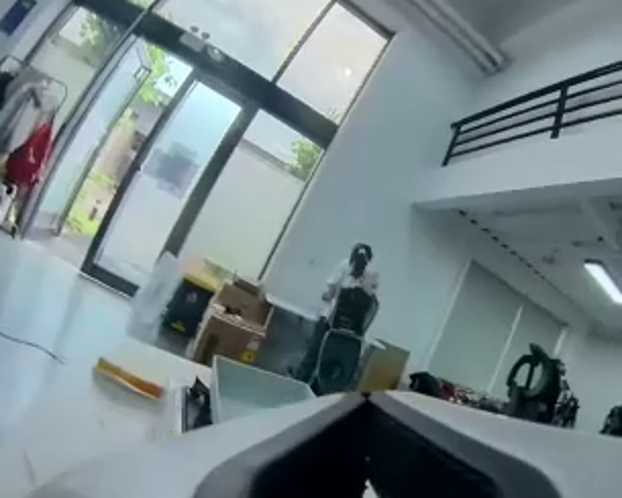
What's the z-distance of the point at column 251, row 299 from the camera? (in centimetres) Approx. 279.4 centimetres.
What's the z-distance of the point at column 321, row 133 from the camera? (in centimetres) Approx. 343.4 centimetres.
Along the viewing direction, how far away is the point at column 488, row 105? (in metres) Approx. 3.213 metres.
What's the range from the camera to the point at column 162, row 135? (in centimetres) Approx. 306.4 centimetres.
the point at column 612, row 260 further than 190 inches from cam No.
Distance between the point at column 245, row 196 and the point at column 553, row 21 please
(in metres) Approx. 4.192 metres.
